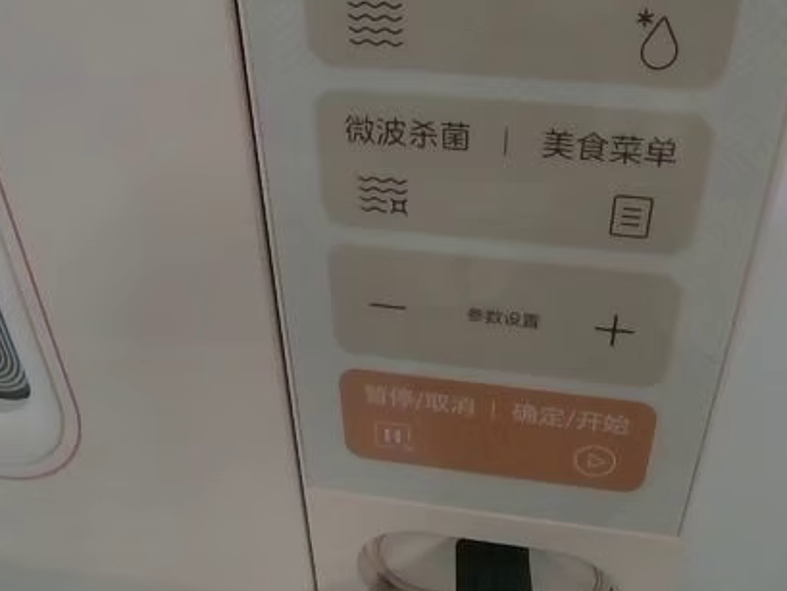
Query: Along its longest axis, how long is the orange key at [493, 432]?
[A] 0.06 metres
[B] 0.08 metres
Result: A
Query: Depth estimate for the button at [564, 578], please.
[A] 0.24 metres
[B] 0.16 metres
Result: B
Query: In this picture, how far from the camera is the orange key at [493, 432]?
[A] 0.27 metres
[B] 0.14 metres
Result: B
